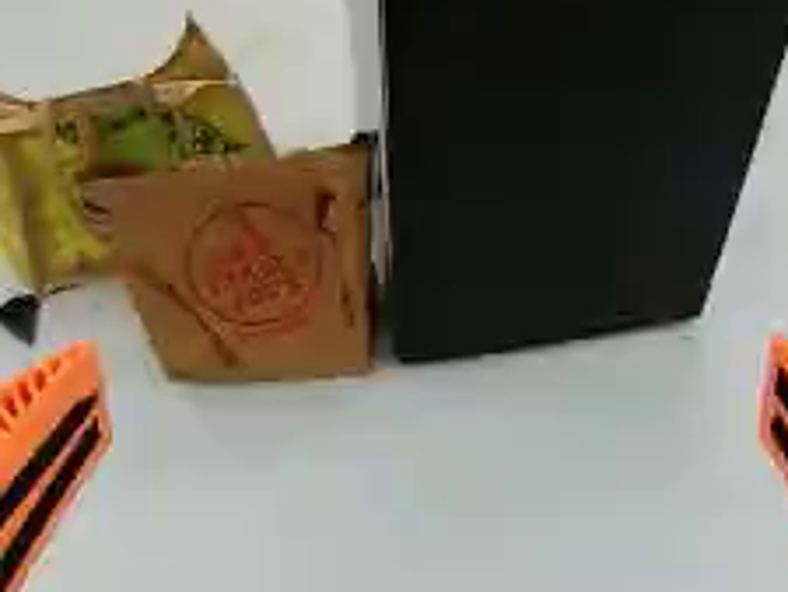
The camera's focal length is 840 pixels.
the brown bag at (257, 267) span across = 12.6 in
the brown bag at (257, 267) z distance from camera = 42.8 in
